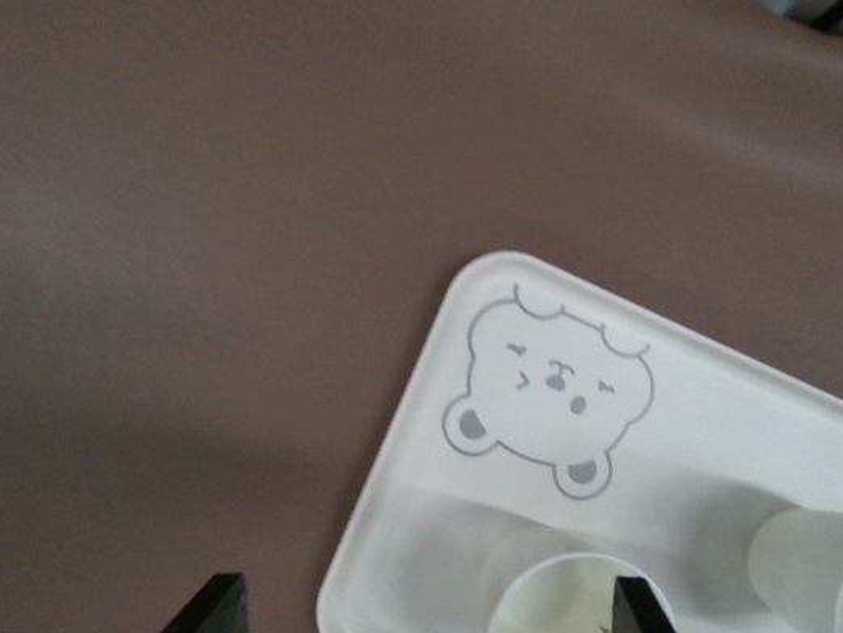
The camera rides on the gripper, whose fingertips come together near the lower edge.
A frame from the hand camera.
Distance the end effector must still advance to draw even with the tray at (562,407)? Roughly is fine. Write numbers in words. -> Sixteen centimetres.
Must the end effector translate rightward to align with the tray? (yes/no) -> Yes.
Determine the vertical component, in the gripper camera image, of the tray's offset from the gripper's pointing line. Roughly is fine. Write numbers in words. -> Up three centimetres.
